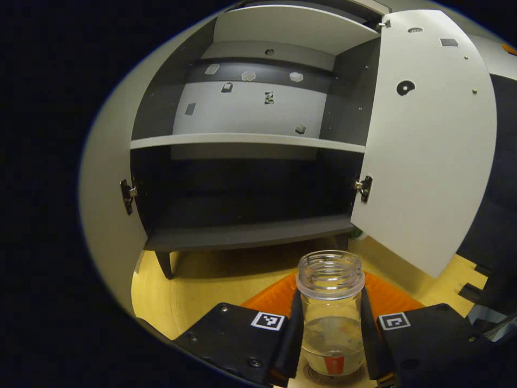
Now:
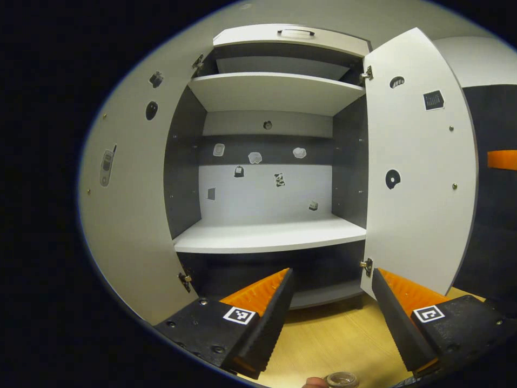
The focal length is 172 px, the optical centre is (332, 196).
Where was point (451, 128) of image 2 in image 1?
[465, 58]
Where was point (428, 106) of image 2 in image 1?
[444, 44]
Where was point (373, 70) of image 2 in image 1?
[391, 22]
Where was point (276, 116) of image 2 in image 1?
[280, 46]
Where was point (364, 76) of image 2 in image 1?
[382, 25]
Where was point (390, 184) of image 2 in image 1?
[402, 92]
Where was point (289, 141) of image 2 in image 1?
[288, 67]
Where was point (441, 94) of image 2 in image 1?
[456, 40]
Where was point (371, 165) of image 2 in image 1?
[379, 81]
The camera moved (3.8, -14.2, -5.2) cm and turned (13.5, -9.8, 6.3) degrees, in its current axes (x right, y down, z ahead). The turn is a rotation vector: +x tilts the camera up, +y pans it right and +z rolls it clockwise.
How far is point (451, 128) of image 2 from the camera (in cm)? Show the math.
Match in image 1: (465, 58)
Lens distortion: too large to triangulate
Estimated depth ≈ 18.8 cm
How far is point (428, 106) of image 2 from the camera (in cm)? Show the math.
Match in image 1: (444, 44)
Lens distortion: too large to triangulate
Estimated depth ≈ 21.8 cm
